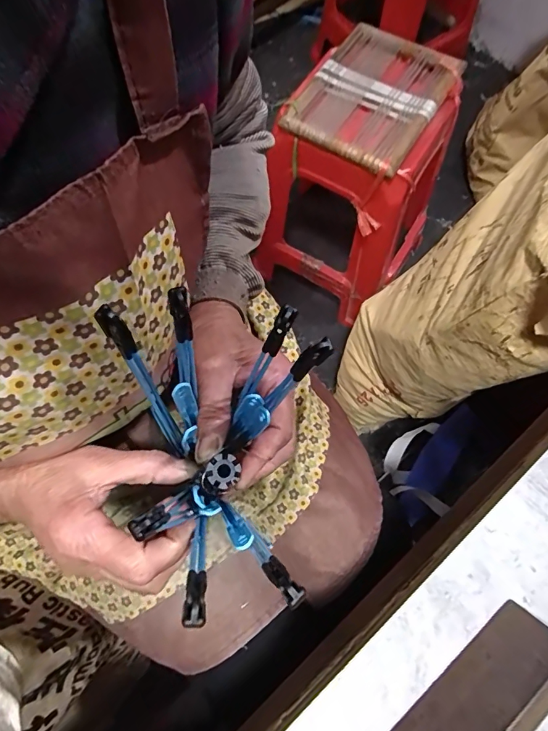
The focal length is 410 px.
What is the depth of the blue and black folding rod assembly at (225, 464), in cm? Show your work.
Endpoints: (184, 287), (184, 626)
Actual size ≈ 17.7 cm
Apparent size = 626 − 287 = 339 px
Distance from the camera = focal length × actual size / apparent size = 410 × 17.7 / 339 = 21.4 cm
